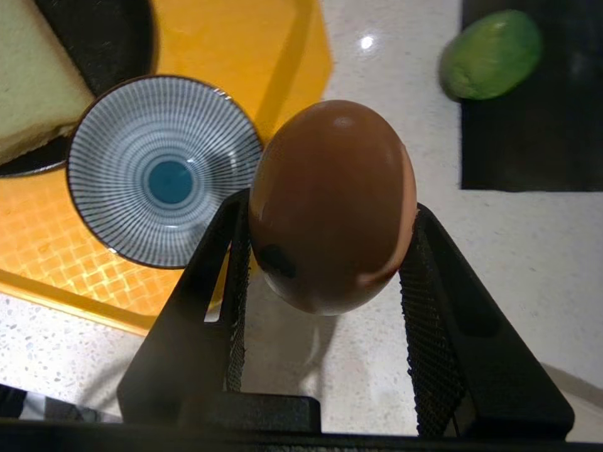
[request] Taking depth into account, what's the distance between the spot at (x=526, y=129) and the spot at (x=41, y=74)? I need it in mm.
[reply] 399
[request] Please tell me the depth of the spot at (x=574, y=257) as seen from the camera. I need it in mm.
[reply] 410
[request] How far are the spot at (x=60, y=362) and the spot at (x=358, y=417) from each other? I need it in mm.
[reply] 219
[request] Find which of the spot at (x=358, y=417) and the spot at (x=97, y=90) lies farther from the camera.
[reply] spot at (x=358, y=417)
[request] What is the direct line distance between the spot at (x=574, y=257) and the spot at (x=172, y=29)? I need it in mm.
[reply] 420
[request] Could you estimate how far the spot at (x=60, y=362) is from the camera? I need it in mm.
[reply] 261
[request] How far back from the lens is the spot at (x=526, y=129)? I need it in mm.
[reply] 390
